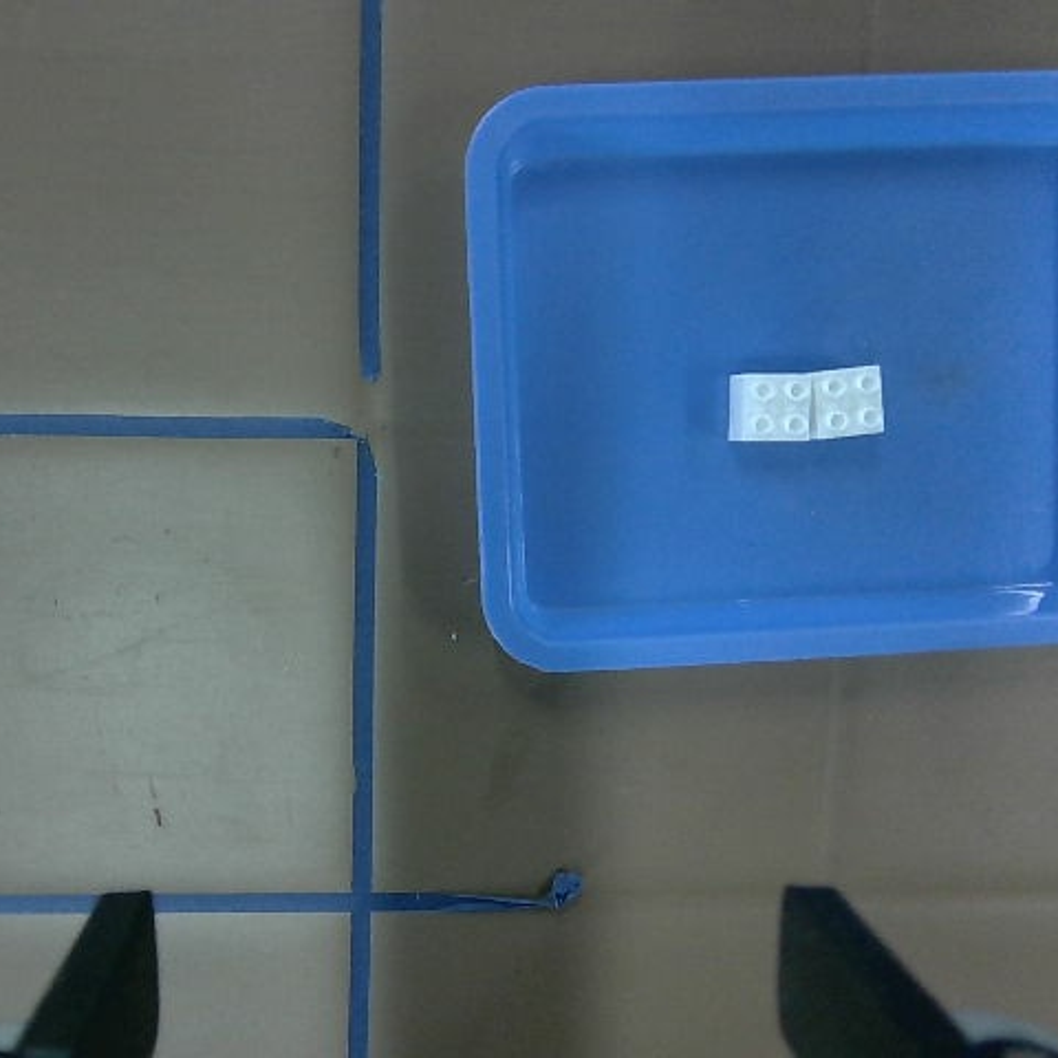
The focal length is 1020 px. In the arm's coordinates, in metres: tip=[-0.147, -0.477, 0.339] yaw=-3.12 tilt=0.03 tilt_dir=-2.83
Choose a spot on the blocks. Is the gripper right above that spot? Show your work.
Blocks: at (807, 406)
Going straight down, the gripper lands at: (396, 581)
Error right in the image ≈ 0.195 m
Error up in the image ≈ 0.084 m
Image right, in the arm's axes = (cos(yaw), sin(yaw)) = (cos(-3.12), sin(-3.12)) = (-1.000, -0.022)
Image up, in the arm's axes = (-sin(yaw), cos(yaw)) = (0.022, -1.000)
Move = error right * image right + error up * image up = 0.195 * (-1.000, -0.022) + 0.084 * (0.022, -1.000) = (-0.193, -0.088) m
Goal = tip + move = (-0.147, -0.477) + (-0.193, -0.088) = (-0.340, -0.565) m
Length of the move = sqrt((-0.193)^2 + (-0.088)^2) = 0.212 m
Lined up (within 0.02 m)? 0.212 >= 0.02, so no
